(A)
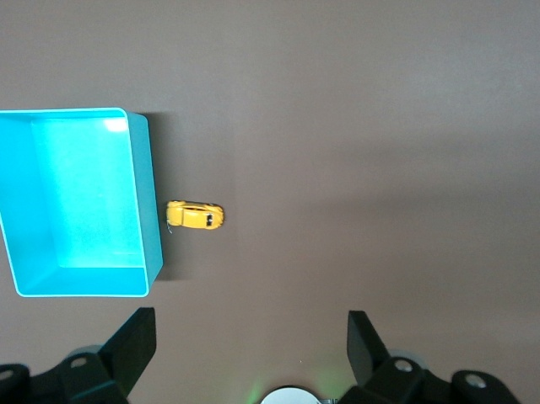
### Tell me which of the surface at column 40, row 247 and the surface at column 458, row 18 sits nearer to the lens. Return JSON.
{"result": "surface at column 458, row 18"}

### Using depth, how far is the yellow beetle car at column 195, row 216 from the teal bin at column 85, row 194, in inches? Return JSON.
{"result_in": 8.9}

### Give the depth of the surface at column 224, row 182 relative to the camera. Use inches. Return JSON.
{"result_in": 24.4}

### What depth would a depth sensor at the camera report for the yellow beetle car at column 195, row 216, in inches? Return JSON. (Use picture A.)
{"result_in": 24.0}

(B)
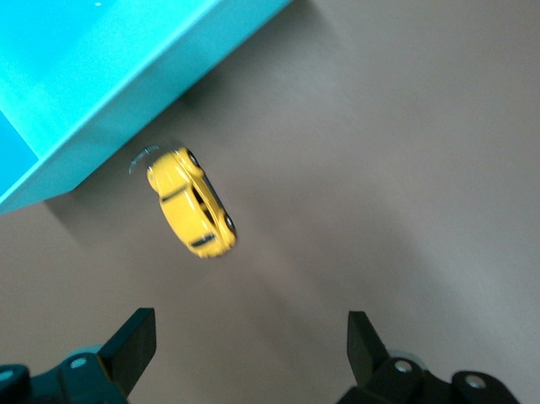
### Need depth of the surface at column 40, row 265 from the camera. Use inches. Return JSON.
{"result_in": 14.3}

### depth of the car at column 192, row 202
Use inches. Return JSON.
{"result_in": 11.3}

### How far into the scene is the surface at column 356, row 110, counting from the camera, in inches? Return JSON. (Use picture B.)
{"result_in": 11.3}

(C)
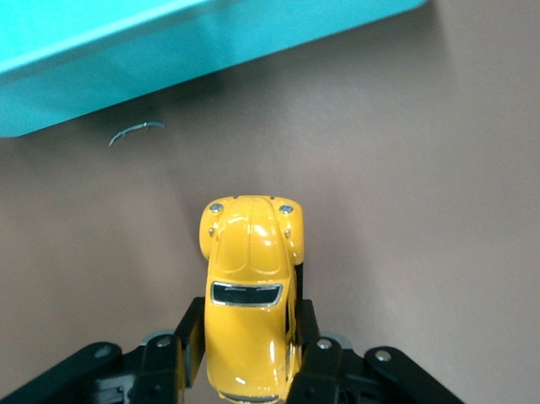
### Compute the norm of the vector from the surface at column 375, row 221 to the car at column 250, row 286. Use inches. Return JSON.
{"result_in": 4.7}

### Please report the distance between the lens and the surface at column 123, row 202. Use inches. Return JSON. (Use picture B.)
{"result_in": 13.1}

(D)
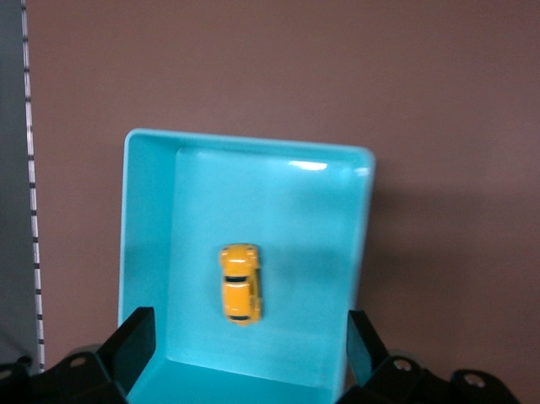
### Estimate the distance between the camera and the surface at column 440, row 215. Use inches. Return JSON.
{"result_in": 15.3}

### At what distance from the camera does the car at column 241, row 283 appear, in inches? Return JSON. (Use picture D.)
{"result_in": 15.7}

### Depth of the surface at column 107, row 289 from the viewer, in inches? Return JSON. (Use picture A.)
{"result_in": 23.3}

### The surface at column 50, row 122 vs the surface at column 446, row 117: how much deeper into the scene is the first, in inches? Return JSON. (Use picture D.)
{"result_in": 2.9}

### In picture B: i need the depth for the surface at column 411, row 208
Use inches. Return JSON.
{"result_in": 11.7}

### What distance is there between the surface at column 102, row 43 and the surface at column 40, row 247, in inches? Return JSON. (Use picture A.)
{"result_in": 15.8}

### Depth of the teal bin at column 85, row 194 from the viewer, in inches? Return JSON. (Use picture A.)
{"result_in": 25.0}

